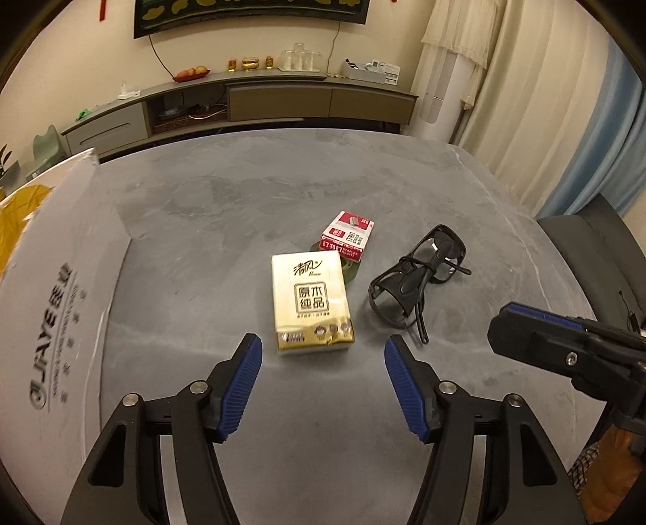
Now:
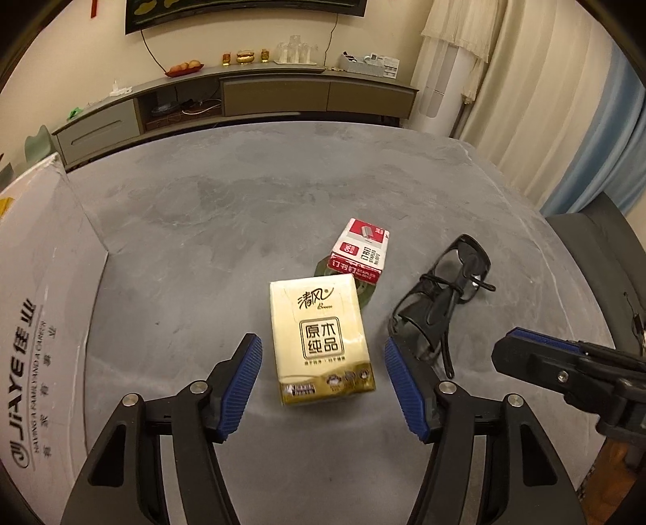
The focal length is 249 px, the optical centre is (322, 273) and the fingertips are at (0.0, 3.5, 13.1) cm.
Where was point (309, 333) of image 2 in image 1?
[301, 294]
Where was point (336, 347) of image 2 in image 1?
[323, 305]
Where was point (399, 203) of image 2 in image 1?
[388, 201]
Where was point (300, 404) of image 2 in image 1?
[292, 350]
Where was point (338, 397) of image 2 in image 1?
[324, 345]
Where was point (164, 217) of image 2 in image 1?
[181, 209]
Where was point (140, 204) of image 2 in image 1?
[159, 198]
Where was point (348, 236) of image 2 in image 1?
[337, 224]
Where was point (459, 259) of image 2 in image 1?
[434, 244]
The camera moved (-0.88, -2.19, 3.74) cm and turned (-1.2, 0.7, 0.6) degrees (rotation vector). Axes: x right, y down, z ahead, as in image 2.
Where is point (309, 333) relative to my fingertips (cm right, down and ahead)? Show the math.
Match in image 1: (301, 294)
Lens distortion: small
With the camera's turn undone = (301, 294) rotated by (1.2, -0.7, -0.6) degrees = (298, 289)
Shift in y = 289 - 333 = -44 px
Pixels from centre = 289 - 273 = 16 px
Depth = (focal length * move down - pixels from centre * move ahead) / shift = (249 * (-2.19) - 16 * 3.74) / (-44) = (-545.31 - 59.84) / (-44) = -605.15 / (-44) = 13.8 cm
Right of the camera = (x - centre x) * depth / focal length = (309 - 322) * 13.8 / 249 = -0.7 cm
Down from the camera = (y - centre y) * depth / focal length = (333 - 273) * 13.8 / 249 = 3.3 cm
From the fingertips = (right, down, depth) - fingertips = (-0.7, 3.3, 13.8) - (0.0, 3.5, 13.1) = (-0.7, -0.2, 0.7) cm
Between the fingers? maybe
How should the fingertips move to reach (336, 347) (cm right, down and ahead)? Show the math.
Match in image 1: (323, 305)
Lens distortion: small
With the camera's turn undone = (323, 305) rotated by (1.2, -0.7, -0.6) degrees = (320, 300)
Shift in y = 300 - 347 = -47 px
Pixels from centre = 300 - 273 = 27 px
Depth = (focal length * move down - pixels from centre * move ahead) / shift = (249 * (-2.19) - 27 * 3.74) / (-47) = (-545.31 - 100.98) / (-47) = -646.29 / (-47) = 13.8 cm
Right of the camera ≈ 0.8 cm
Down from the camera ≈ 4.3 cm
From the fingertips = (right, down, depth) - fingertips = (0.8, 4.3, 13.8) - (0.0, 3.5, 13.1) = (0.8, 0.8, 0.7) cm
Between the fingers? yes
